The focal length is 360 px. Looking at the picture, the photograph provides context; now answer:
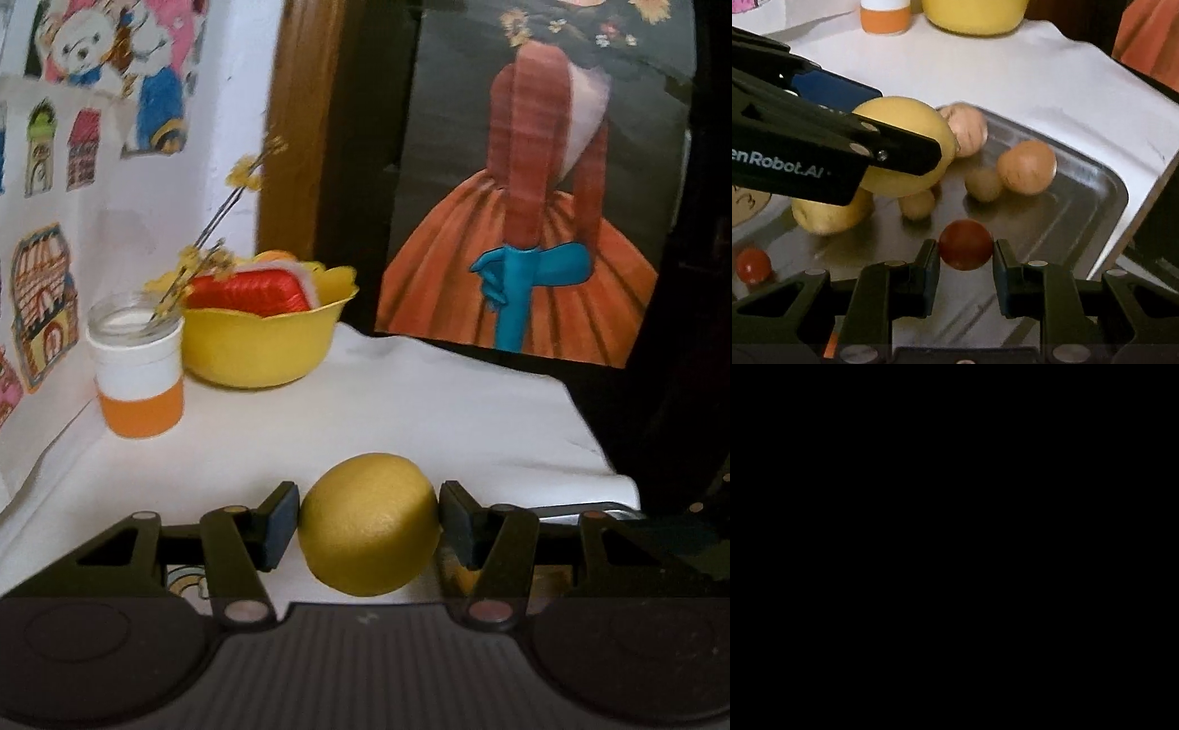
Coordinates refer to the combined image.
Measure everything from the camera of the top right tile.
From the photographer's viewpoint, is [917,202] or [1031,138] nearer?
[917,202]

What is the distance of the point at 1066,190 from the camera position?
1.003 feet

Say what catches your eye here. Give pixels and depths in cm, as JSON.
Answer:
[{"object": "metal tray", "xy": [1107, 186], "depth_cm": 29.9}]

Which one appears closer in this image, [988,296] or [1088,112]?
[988,296]

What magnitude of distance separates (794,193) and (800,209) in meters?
0.14

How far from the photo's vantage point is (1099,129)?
0.39m

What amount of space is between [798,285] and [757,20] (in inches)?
18.35

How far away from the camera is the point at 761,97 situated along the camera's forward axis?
103 millimetres

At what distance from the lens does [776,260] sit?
0.23m

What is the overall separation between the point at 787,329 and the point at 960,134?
25.9cm

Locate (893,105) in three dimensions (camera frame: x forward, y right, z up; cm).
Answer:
(18.3, -3.2, 3.9)

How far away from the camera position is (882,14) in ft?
1.62

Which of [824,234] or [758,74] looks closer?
[758,74]

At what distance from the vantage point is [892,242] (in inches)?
10.06

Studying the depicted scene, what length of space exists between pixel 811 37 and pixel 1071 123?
0.39m

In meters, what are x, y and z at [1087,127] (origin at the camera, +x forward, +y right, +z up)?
(0.391, 0.150, 0.061)

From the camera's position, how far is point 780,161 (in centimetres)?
9.4

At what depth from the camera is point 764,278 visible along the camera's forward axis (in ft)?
0.70
